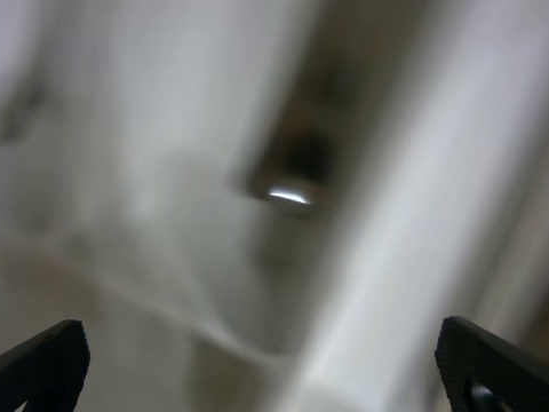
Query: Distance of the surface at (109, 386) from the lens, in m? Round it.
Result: It's roughly 0.22 m from the lens.
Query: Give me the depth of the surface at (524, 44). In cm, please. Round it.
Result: That's 13 cm.
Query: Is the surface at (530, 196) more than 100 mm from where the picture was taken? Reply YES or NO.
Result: YES
